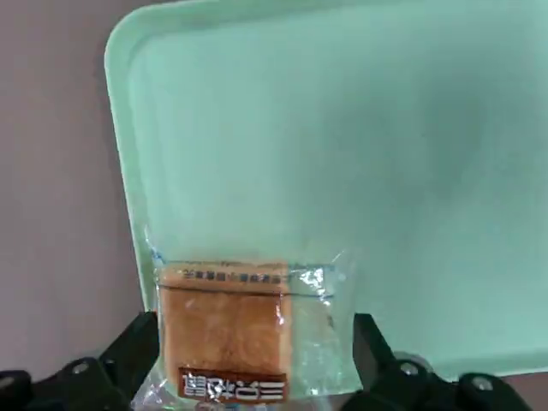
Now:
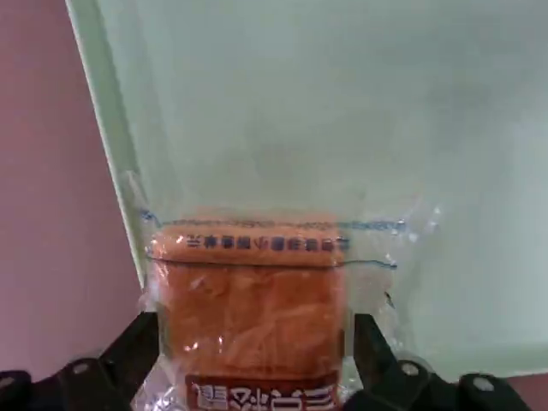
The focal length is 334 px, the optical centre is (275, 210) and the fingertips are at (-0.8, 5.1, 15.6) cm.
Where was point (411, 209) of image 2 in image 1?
[337, 255]
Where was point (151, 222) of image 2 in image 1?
[160, 260]
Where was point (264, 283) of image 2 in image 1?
[234, 304]
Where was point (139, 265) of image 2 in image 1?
[143, 278]
